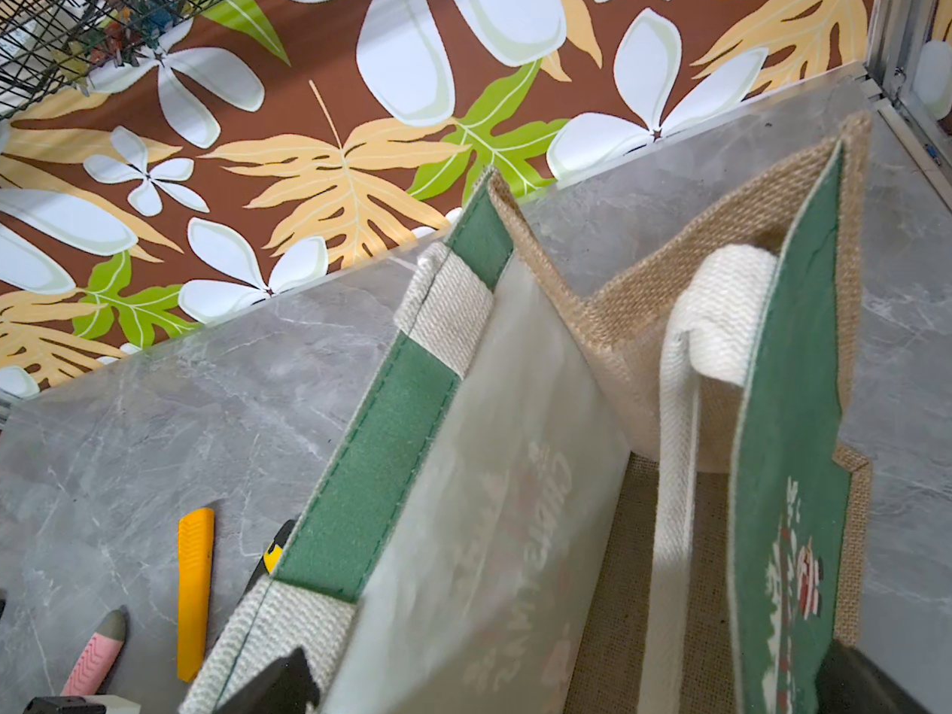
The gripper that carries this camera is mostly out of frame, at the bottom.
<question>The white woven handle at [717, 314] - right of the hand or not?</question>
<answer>Yes.</answer>
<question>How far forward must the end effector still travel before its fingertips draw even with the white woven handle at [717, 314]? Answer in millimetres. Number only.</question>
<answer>65</answer>
